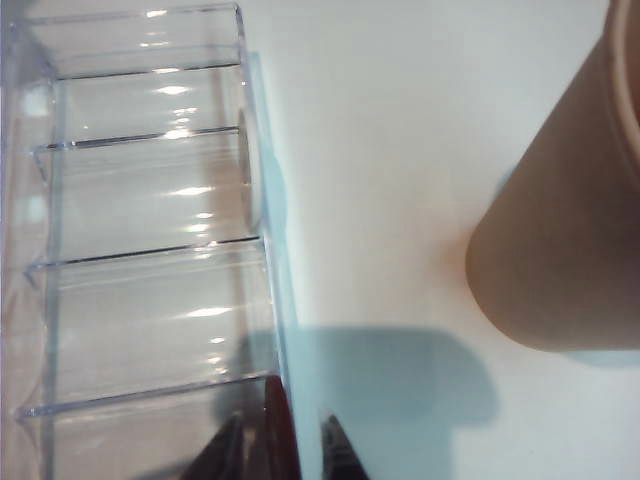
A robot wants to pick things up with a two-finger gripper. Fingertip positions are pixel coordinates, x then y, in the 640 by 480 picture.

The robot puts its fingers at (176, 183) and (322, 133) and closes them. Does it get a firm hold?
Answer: Yes

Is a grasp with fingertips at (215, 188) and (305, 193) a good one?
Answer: Yes

